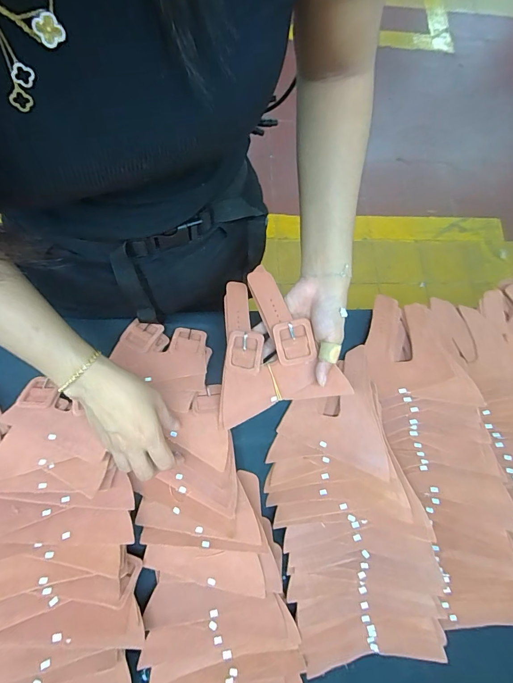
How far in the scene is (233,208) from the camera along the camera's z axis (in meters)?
0.393

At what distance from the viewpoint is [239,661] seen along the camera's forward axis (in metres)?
0.396

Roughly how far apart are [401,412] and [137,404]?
0.338 m

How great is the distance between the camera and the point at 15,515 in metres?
0.391

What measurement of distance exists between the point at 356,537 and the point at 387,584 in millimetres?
59

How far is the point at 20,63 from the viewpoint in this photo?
16.4cm

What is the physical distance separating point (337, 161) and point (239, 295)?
19.4 cm

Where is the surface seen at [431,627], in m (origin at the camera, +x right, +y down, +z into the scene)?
(0.207, 0.339, 0.423)

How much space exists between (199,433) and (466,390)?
13.47 inches

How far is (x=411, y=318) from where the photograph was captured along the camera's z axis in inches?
21.74

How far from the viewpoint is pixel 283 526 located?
447 mm

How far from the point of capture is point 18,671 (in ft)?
1.153

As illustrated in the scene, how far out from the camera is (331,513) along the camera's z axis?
16.96 inches

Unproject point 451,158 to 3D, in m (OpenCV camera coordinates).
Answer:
(0.952, -0.893, 1.748)

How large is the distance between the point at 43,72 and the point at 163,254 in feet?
0.709

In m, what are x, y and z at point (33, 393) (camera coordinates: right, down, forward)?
(-0.290, 0.067, 0.465)

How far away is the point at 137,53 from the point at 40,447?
415 millimetres

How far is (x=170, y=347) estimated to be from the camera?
49.7cm

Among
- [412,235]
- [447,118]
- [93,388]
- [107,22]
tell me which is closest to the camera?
[107,22]

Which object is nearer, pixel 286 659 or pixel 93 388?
pixel 93 388

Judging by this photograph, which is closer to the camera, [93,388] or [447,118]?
[93,388]

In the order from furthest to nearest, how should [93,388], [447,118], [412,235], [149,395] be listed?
[447,118], [412,235], [149,395], [93,388]

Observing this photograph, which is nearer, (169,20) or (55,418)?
(169,20)
